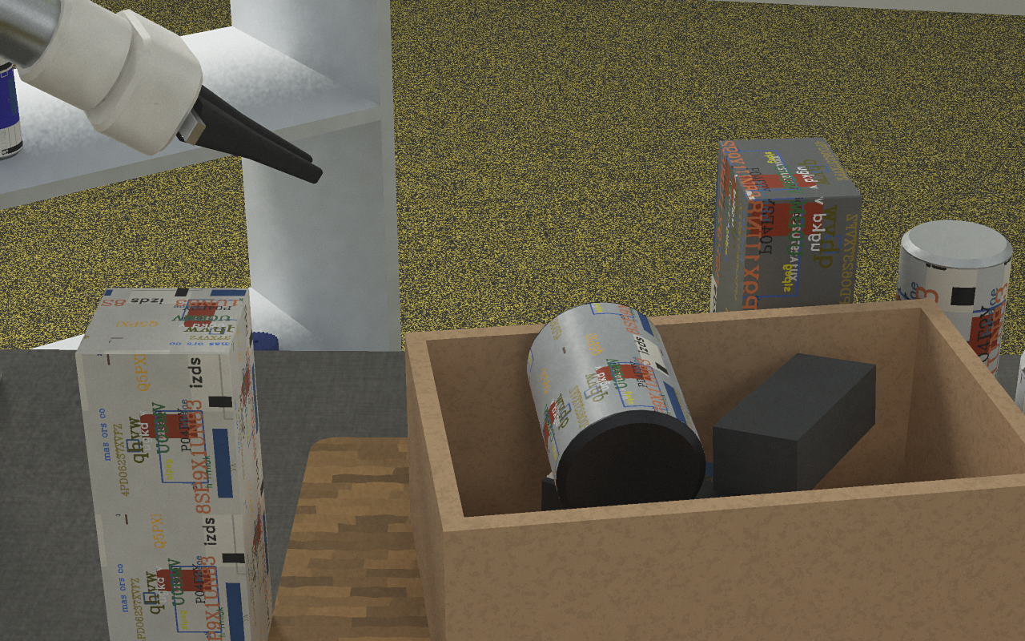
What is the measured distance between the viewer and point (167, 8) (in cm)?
429.2

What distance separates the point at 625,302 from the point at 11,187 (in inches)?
55.90

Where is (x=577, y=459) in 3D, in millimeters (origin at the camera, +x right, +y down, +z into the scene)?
(31, 66, 884)

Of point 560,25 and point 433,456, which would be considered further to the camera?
point 560,25

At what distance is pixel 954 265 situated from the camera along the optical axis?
1.09 meters

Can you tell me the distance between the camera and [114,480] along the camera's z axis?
0.86 m

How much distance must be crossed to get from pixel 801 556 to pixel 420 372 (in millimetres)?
226

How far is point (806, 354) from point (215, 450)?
13.51 inches

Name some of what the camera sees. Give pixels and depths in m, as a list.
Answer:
- block (794,426): 0.925 m
- box (176,464): 0.859 m

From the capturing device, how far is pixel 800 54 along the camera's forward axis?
398.4 centimetres

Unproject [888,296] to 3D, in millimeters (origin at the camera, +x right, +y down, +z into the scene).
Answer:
(593, -38, 2913)

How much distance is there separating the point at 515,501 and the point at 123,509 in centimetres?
26.3

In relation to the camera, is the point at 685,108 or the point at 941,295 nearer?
the point at 941,295

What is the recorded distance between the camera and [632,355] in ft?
3.03

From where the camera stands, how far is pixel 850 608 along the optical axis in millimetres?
885

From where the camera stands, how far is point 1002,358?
4.072ft

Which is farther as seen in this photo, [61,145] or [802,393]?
[61,145]

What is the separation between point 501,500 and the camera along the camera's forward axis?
1.05 m
